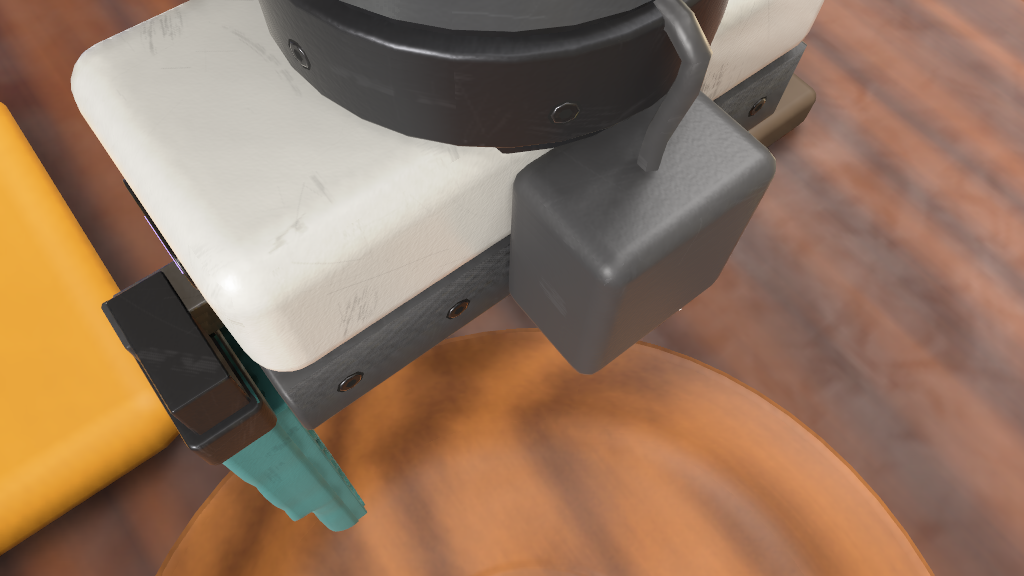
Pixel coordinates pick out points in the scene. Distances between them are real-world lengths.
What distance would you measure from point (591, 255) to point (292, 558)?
0.729 feet

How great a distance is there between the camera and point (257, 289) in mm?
85

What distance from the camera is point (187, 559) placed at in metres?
0.237

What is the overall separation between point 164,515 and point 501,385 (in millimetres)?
148

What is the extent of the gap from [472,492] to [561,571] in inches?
1.80

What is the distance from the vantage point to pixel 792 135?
15.79 inches

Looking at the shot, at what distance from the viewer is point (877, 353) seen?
13.55 inches

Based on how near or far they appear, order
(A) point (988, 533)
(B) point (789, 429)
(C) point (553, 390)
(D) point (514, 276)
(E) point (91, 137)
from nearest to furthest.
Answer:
1. (D) point (514, 276)
2. (B) point (789, 429)
3. (C) point (553, 390)
4. (A) point (988, 533)
5. (E) point (91, 137)

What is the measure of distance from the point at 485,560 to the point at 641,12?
0.250m

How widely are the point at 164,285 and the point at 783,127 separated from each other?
0.334 meters

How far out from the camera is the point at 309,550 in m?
0.275

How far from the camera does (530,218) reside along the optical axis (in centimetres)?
10.2

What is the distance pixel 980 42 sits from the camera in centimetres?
43.6

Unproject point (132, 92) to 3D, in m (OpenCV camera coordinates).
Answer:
(-0.047, -0.024, 0.094)

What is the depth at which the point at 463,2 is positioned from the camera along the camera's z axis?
72 millimetres

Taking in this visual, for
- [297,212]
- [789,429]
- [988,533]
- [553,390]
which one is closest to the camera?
[297,212]

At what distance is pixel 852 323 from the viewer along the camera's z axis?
35.1 centimetres

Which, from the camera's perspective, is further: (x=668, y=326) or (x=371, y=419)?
(x=668, y=326)

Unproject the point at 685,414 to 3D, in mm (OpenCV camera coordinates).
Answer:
(64, 47, 280)

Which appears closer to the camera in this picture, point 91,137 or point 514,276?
point 514,276

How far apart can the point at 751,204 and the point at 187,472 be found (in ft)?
0.917

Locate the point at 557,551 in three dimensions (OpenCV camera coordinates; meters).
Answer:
(0.018, 0.102, 0.291)

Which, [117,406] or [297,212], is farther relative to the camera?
[117,406]
